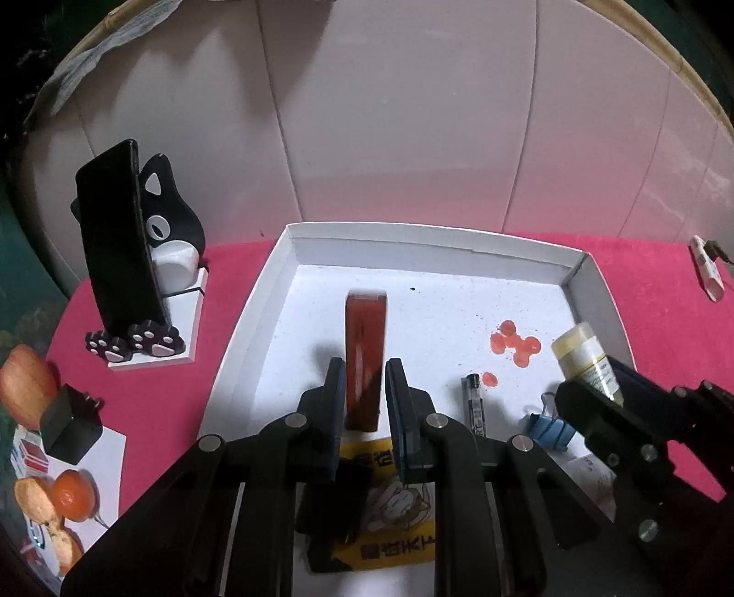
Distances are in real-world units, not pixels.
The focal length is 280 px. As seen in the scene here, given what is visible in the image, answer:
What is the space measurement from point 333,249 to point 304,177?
64 mm

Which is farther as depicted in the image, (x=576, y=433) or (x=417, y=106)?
(x=417, y=106)

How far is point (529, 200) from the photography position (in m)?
0.223

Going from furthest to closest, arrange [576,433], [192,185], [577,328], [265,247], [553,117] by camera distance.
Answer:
[265,247]
[192,185]
[553,117]
[576,433]
[577,328]

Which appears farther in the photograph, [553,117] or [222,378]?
[553,117]

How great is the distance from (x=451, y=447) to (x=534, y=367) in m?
0.136

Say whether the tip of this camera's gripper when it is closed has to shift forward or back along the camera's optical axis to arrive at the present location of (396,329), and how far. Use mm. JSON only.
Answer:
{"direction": "forward", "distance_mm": 59}

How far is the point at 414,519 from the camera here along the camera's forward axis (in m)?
0.104

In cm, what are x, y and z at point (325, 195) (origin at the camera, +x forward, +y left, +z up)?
(22.2, 3.1, 8.7)

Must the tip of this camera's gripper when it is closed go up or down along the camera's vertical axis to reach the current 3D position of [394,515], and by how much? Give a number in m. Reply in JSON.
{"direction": "down", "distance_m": 0.068}

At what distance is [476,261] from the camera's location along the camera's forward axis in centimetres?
20.4

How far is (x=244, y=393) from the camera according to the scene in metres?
0.153

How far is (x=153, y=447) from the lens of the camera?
0.138 m

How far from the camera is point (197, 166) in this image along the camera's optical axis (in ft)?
0.613

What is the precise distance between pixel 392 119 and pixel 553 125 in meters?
0.139

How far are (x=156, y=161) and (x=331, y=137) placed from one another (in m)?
0.132

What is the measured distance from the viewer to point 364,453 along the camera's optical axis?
5.15 inches

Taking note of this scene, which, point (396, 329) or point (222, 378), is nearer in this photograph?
point (222, 378)

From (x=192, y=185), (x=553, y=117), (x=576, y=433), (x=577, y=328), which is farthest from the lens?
(x=192, y=185)

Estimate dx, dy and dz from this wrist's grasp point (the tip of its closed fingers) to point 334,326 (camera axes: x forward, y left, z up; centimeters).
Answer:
(6.3, 1.9, 1.7)

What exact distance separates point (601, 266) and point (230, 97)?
14.51 inches

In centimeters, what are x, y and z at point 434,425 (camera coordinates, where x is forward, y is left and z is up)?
(7.5, -2.1, -3.6)

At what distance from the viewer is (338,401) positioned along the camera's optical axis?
0.091 meters

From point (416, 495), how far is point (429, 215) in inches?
8.52

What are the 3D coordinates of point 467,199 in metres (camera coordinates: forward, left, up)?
(0.226, -0.092, 0.089)

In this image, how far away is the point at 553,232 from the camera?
0.814ft

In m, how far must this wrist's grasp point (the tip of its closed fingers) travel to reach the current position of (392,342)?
0.057
